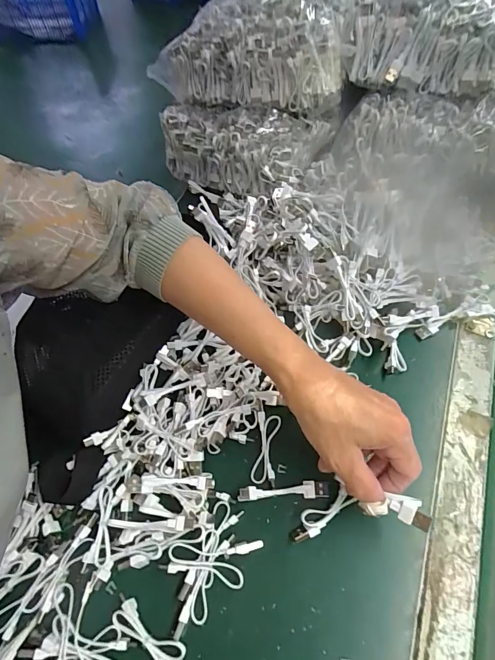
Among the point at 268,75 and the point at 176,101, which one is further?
the point at 176,101

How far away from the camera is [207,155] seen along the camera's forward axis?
506 mm

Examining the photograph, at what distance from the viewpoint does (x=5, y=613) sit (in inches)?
12.24

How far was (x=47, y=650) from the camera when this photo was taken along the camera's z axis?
0.287 m

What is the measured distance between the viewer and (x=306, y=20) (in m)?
0.443

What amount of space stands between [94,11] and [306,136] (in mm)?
2418

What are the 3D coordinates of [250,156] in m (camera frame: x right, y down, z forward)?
(0.004, -0.220, 0.488)

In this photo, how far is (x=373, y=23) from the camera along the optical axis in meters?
0.437

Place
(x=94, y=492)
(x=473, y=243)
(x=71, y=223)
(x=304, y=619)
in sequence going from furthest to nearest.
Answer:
(x=473, y=243) → (x=94, y=492) → (x=304, y=619) → (x=71, y=223)

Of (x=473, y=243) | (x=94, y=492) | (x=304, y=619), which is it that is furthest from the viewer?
(x=473, y=243)

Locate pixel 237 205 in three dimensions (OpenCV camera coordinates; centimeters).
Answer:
(-1.4, -17.1, 52.9)

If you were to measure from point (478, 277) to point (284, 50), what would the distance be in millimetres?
333

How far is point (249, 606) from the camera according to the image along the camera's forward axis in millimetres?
304

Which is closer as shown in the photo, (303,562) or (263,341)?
(263,341)

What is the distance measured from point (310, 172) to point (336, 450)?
0.971 ft

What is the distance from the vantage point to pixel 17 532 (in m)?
0.327

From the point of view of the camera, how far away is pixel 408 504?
11.01 inches

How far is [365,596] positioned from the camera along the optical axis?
0.991ft

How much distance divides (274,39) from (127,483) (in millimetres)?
494

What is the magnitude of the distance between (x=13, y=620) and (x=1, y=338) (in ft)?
0.752

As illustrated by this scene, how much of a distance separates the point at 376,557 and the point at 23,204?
1.204 ft

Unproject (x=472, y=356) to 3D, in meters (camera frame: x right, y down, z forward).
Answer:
(0.239, 0.028, 0.410)

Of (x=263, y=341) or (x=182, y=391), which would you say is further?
(x=182, y=391)
